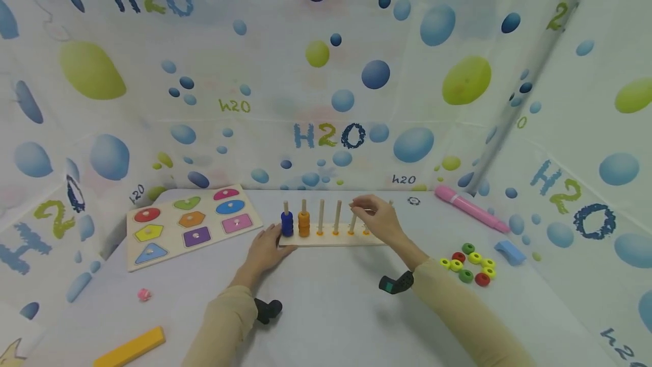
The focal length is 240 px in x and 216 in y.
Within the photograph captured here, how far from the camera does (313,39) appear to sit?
51.6 centimetres

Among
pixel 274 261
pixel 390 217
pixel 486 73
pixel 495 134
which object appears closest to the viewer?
pixel 390 217

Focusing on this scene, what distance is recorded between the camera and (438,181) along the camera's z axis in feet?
2.697

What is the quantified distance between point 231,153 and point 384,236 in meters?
0.503

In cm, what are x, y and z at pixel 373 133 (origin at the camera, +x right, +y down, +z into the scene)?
(11.2, -15.2, 68.5)

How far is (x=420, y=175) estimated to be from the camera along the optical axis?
801 mm

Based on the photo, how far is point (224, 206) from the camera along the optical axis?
2.273 feet

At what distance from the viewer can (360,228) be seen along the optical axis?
65.9 cm

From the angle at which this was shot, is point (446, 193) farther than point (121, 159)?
Yes

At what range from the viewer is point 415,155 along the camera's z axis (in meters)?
0.748

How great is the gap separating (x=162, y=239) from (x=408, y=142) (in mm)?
702

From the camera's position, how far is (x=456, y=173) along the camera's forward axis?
2.617ft

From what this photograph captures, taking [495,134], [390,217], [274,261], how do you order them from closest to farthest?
1. [390,217]
2. [274,261]
3. [495,134]

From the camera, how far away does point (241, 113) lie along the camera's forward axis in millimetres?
629

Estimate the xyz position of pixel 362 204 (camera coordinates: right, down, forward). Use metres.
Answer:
(0.064, 0.052, 0.530)

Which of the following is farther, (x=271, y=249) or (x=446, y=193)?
(x=446, y=193)

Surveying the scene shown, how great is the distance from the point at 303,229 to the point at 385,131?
37.1 cm

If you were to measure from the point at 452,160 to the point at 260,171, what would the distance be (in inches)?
23.60

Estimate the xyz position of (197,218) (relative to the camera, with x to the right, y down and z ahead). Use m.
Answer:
(-0.361, 0.107, 0.650)

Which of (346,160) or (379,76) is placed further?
(346,160)

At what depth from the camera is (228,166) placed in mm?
728

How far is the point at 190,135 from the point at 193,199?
207mm

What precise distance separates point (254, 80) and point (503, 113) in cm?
66.9
